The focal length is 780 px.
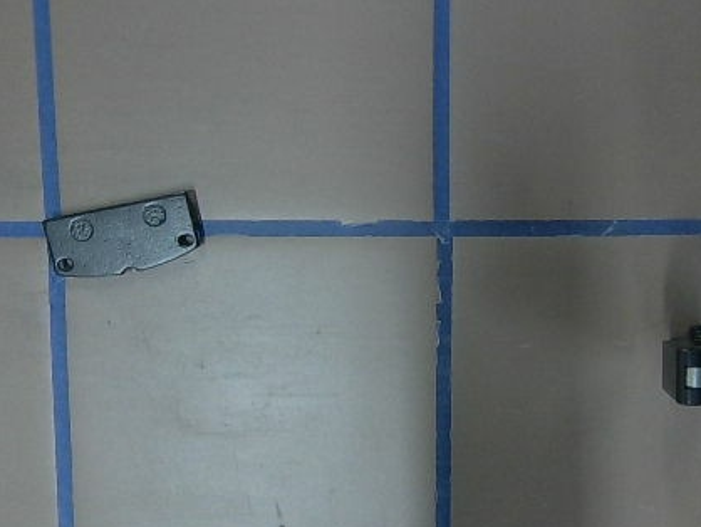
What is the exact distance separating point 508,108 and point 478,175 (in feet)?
0.145

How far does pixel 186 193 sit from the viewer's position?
1.593 ft

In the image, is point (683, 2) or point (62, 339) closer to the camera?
point (683, 2)

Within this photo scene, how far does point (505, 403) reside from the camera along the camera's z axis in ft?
1.590

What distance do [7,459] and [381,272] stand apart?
0.266m

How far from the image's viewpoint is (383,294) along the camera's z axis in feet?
1.590

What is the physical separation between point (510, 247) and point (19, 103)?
31.1 centimetres

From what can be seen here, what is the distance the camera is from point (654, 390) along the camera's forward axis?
18.86 inches

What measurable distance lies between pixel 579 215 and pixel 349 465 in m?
0.214

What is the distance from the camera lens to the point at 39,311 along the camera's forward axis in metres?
0.497

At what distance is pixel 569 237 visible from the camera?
476mm

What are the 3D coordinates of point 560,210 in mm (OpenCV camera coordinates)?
(130, -33, 475)

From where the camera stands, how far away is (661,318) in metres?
0.476

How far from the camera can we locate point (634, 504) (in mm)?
484

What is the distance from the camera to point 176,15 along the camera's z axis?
480 millimetres

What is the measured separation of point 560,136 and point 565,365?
0.142 m

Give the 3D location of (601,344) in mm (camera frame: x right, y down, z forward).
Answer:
(158, 51, 479)

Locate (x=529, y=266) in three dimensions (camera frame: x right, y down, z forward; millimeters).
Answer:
(111, 2, 478)

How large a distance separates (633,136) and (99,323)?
0.349 metres
